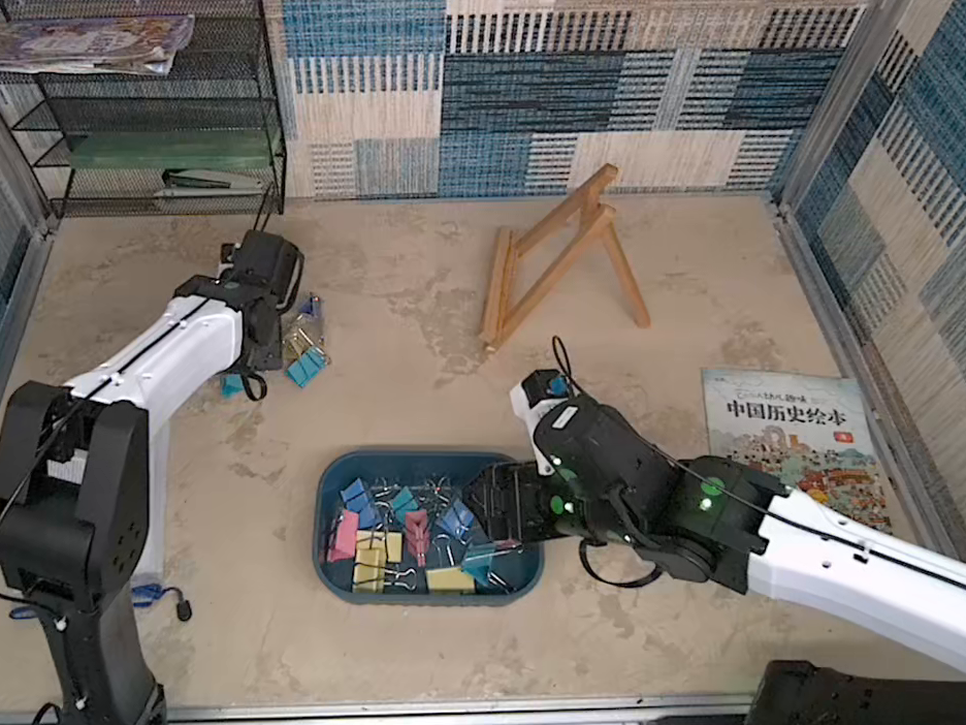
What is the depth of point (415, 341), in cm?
107.0
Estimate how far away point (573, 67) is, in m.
1.09
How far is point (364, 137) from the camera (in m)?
1.17
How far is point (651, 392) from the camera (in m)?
1.02
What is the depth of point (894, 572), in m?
0.48
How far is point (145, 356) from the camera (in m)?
0.58
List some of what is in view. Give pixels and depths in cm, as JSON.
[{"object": "olive yellow binder clip", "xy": [443, 580], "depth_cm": 84.9}, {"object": "black wire mesh shelf", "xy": [122, 104], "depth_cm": 112.3}, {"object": "wooden easel stand", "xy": [521, 272], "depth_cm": 109.4}]
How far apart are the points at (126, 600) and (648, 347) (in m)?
0.74
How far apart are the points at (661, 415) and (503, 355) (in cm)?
21.3
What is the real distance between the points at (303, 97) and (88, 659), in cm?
77.2
